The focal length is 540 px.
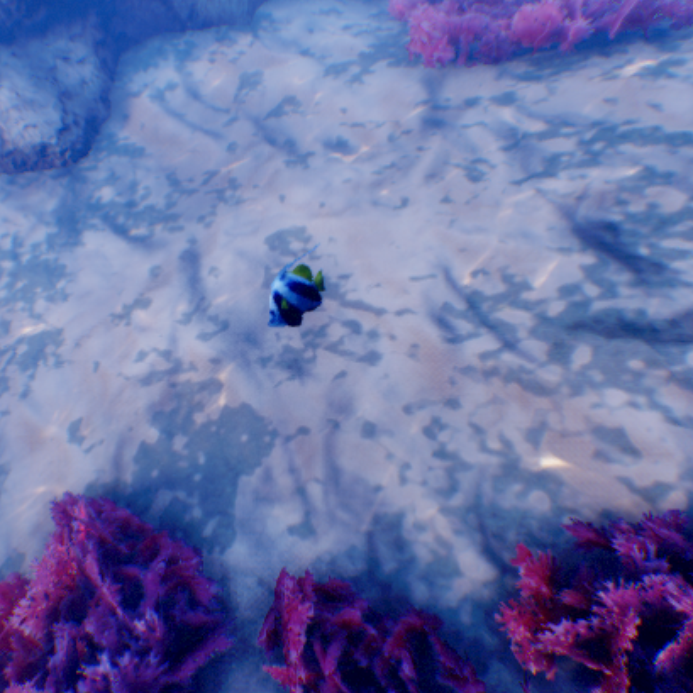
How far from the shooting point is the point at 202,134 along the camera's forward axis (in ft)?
20.3

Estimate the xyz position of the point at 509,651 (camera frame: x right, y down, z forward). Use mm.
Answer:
(751, 1457, 2699)

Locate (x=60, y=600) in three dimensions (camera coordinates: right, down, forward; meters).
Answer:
(-1.70, 1.50, 2.98)

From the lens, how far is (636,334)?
3.53 metres

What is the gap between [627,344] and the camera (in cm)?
350

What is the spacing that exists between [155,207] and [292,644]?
4613 mm

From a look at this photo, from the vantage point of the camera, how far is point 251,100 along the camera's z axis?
20.9 ft

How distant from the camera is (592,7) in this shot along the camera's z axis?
17.3ft

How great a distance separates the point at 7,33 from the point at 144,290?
422 centimetres

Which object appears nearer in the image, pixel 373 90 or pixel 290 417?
pixel 290 417

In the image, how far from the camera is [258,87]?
21.3ft

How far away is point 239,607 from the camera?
3.06 m

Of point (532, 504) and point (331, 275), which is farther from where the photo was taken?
point (331, 275)

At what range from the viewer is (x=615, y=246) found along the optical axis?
3.95m

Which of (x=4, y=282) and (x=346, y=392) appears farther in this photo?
(x=4, y=282)

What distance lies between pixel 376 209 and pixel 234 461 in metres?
2.48

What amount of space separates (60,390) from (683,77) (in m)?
5.84

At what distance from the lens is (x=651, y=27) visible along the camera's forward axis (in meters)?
5.76

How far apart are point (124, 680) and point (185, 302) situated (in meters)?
2.99

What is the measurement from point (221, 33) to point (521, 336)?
20.3 ft

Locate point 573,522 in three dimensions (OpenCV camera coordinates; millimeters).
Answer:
(1143, 914, 2980)

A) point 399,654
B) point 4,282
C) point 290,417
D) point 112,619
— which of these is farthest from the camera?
point 4,282

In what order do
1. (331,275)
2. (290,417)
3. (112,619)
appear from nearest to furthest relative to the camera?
1. (112,619)
2. (290,417)
3. (331,275)
